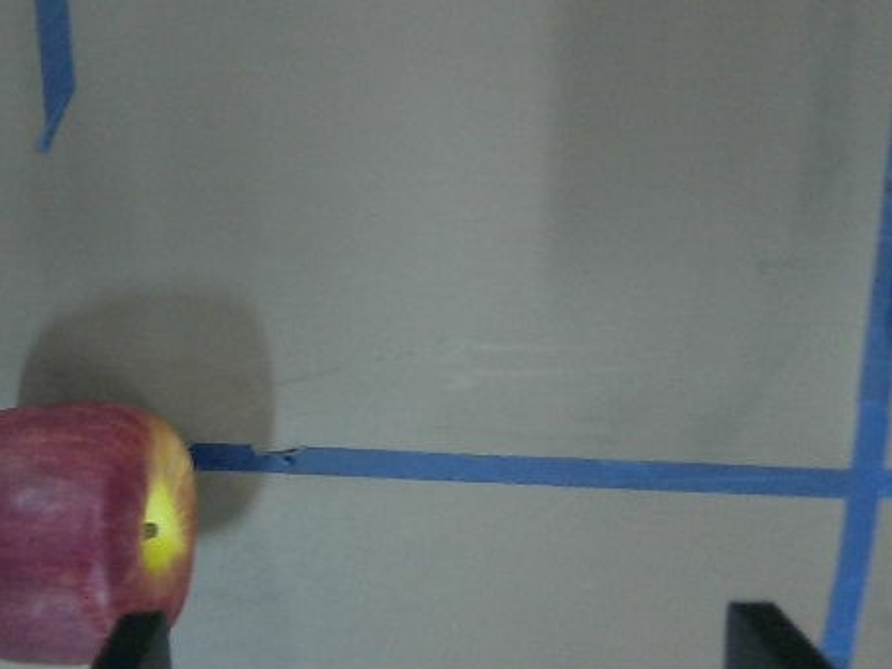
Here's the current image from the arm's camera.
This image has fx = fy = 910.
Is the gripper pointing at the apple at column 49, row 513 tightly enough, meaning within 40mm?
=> no
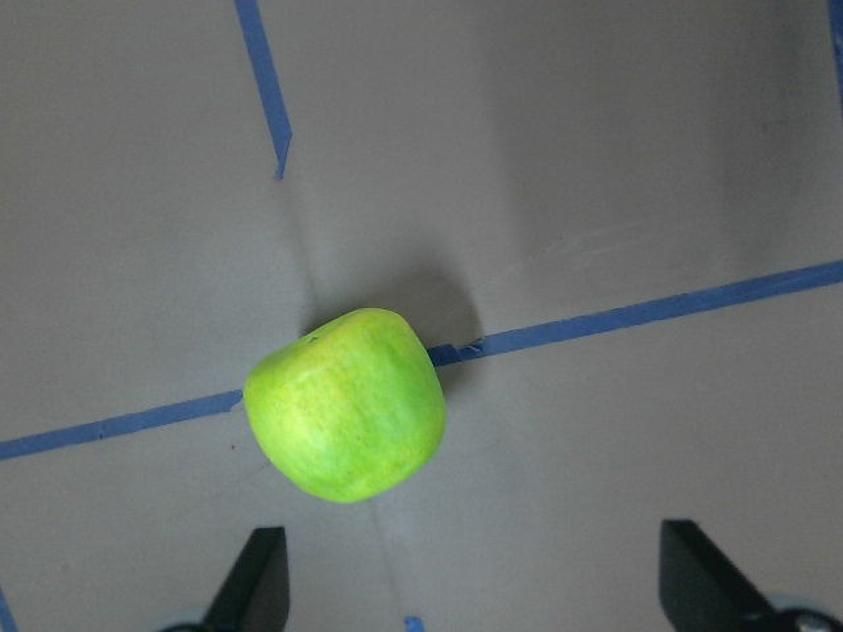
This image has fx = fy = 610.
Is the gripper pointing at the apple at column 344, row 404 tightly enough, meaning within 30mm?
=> no
